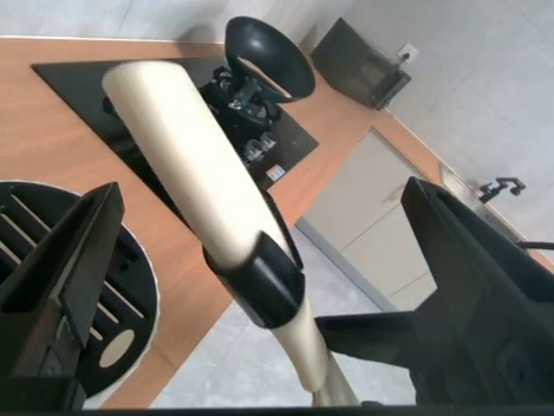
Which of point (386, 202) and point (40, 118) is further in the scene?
point (386, 202)

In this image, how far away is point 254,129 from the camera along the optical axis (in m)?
0.832

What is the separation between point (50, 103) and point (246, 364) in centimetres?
122.7

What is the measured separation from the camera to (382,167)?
5.729ft

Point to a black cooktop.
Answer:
[96, 93]

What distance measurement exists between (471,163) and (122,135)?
5.732ft

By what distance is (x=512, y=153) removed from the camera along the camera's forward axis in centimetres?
181.8

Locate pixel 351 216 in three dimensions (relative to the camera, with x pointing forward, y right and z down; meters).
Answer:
(1.908, 0.356, 0.042)

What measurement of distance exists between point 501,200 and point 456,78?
609 mm

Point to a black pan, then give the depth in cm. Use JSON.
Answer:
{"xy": [266, 52], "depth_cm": 103.2}

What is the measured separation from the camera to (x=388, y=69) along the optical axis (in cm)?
169.8

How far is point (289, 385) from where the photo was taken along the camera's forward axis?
5.065 feet

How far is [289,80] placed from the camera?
1.026m

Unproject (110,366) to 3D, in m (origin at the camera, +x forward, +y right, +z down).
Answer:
(0.193, -0.088, 0.084)

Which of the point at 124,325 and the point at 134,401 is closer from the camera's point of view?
the point at 124,325

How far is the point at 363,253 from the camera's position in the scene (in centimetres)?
198.2

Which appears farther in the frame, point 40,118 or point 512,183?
point 512,183

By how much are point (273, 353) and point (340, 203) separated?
0.767m

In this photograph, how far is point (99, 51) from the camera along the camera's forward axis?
693 mm
